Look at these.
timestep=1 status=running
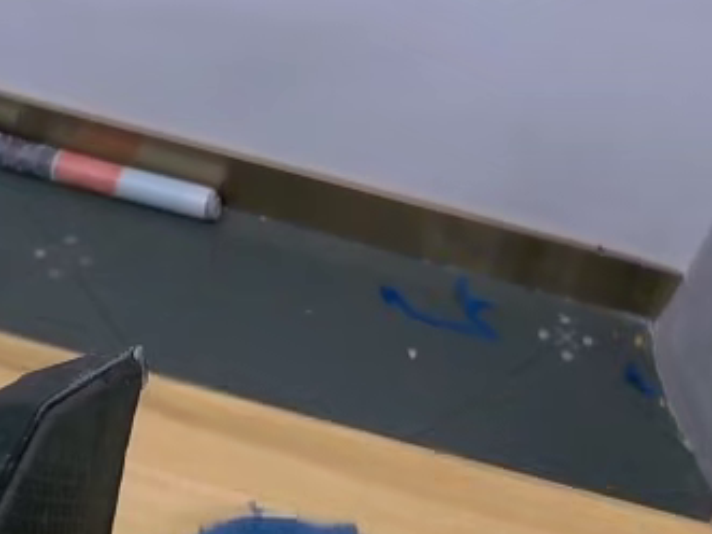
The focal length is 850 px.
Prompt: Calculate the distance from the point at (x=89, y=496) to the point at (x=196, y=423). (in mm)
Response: The distance of the point at (x=89, y=496) from the point at (x=196, y=423) is about 179 millimetres.

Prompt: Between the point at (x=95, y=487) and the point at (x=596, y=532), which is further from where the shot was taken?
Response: Between the point at (x=596, y=532) and the point at (x=95, y=487), the object deeper in the scene is the point at (x=596, y=532).

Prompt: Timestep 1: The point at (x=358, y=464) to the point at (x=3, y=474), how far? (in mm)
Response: The point at (x=358, y=464) and the point at (x=3, y=474) are 194 millimetres apart.

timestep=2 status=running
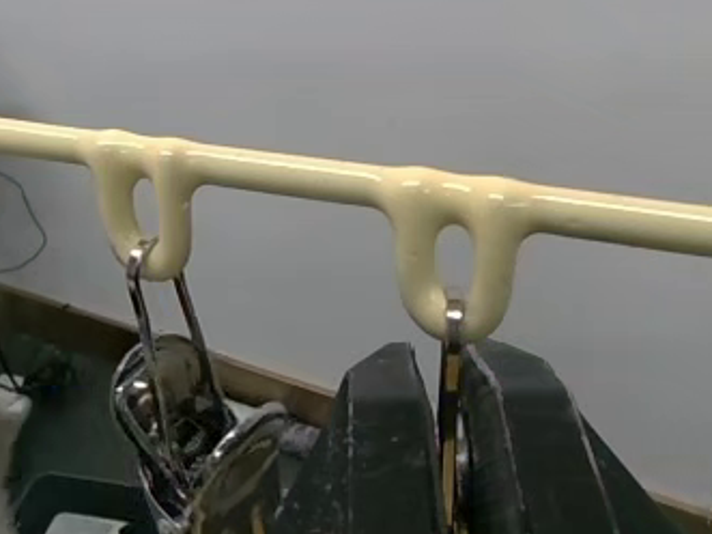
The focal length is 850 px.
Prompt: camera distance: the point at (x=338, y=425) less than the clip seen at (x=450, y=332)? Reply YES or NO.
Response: YES.

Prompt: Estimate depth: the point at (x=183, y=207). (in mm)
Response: The camera is separated from the point at (x=183, y=207) by 125 millimetres.

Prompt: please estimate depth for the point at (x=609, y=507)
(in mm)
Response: The distance from the camera to the point at (x=609, y=507) is 68 millimetres.

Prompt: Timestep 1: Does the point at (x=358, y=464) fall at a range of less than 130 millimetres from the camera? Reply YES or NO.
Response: NO.

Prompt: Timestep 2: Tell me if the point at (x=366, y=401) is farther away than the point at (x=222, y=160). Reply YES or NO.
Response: NO.

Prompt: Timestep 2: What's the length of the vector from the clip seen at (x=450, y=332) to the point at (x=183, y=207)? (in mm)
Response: The Euclidean distance from the clip seen at (x=450, y=332) to the point at (x=183, y=207) measures 44 millimetres.

